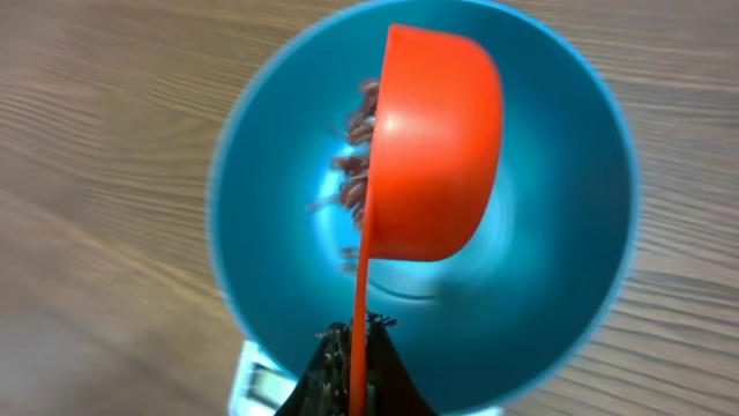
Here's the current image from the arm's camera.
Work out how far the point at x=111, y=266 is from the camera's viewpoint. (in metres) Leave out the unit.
0.307
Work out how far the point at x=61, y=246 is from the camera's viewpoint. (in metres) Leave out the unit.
0.326
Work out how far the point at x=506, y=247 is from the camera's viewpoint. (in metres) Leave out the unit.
0.191
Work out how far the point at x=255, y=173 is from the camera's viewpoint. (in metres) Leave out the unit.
0.188
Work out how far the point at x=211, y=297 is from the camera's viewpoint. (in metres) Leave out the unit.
0.275
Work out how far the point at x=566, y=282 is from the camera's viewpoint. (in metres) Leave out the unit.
0.149
